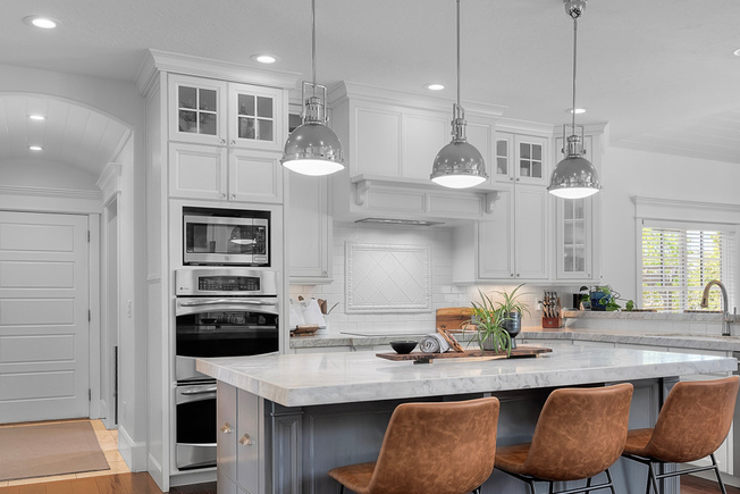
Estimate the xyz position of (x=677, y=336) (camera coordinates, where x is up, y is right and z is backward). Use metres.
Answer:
(-0.63, 2.15, -4.79)

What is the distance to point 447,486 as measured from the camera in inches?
84.8

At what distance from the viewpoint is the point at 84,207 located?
7090 mm

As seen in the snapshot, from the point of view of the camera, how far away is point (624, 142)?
24.2ft

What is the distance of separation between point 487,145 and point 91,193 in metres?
3.95

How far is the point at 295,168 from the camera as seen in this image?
10.2 feet

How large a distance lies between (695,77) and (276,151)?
3038 millimetres

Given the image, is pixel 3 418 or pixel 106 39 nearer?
pixel 106 39

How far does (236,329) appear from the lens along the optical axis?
470 centimetres

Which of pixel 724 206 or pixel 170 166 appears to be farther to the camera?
pixel 724 206

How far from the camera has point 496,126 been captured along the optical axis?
20.1 feet

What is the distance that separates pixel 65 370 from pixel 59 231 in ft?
4.49

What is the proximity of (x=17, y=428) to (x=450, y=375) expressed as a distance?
215 inches

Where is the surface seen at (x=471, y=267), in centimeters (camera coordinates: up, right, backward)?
(-18, 89, -613)

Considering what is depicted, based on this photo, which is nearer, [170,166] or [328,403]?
[328,403]

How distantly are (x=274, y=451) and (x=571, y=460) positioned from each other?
1.03 m

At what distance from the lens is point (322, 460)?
8.17 feet

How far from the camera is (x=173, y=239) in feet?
14.9

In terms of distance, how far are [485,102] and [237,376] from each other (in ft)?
12.5

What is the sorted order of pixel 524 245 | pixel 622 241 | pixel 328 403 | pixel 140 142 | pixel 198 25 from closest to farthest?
pixel 328 403 → pixel 198 25 → pixel 140 142 → pixel 524 245 → pixel 622 241

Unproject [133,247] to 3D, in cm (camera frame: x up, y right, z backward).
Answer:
(-1, -170, -515)

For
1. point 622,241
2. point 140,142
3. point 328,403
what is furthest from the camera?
point 622,241

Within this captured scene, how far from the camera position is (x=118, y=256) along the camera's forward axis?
233 inches
